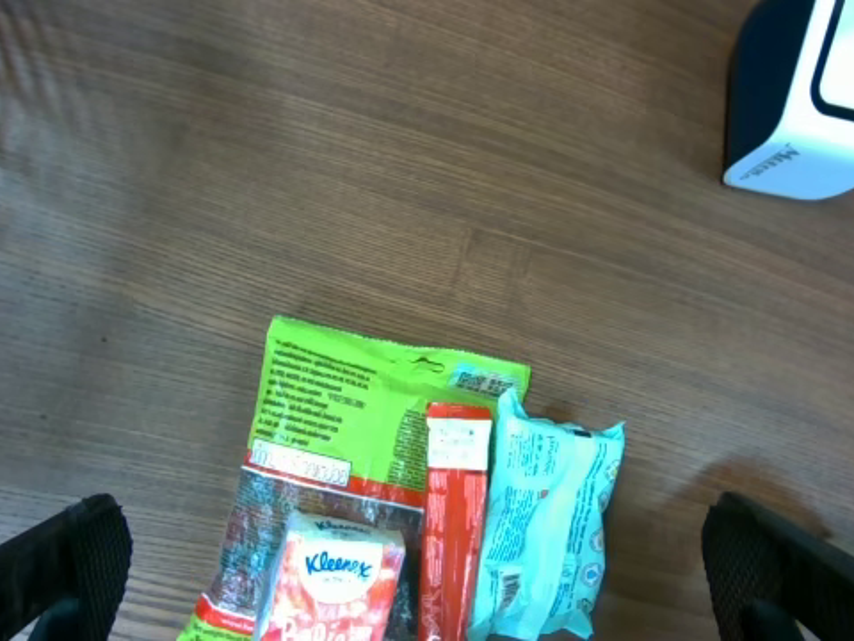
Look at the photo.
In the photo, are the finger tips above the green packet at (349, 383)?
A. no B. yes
A. no

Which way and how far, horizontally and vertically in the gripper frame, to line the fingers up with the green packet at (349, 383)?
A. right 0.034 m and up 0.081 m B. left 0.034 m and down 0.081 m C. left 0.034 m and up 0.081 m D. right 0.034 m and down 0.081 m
B. left 0.034 m and down 0.081 m

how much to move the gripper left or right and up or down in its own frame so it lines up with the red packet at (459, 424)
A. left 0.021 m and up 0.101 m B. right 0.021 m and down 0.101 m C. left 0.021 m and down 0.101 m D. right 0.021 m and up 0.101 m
B. right 0.021 m and down 0.101 m

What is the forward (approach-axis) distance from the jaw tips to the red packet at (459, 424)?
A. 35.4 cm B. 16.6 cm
B. 16.6 cm

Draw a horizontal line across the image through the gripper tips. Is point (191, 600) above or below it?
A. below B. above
A. below

